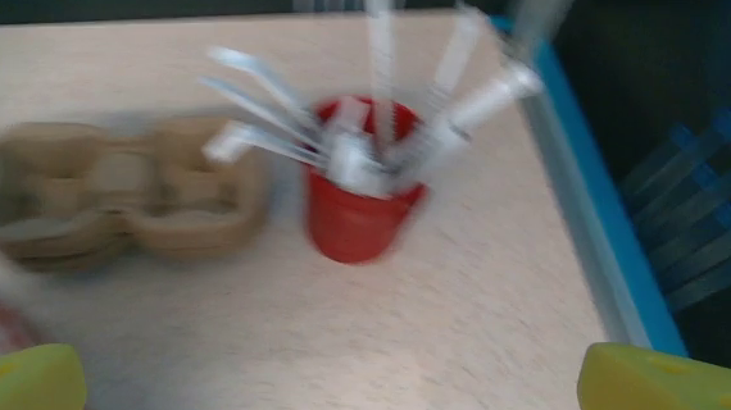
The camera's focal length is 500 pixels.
how much to nudge the hand left or right for the brown cardboard carrier at pixel (68, 194)
I need it in cm.

20.7 left

Along the gripper's forward direction, how far do the fingertips have left to the brown cardboard carrier at pixel (68, 194)? I need it in cm. Leave out the unit.

28.8

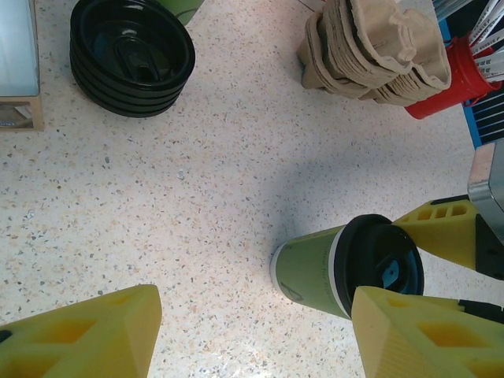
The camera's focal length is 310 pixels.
how much to nudge the hand left or right for the olive-green cup at pixel (183, 12)
I need it in cm.

6.8 left

Along the gripper's forward direction, how far do the fingertips have left to the olive-green cup at pixel (183, 12)? I need it in cm. Leave out the unit.

24.6

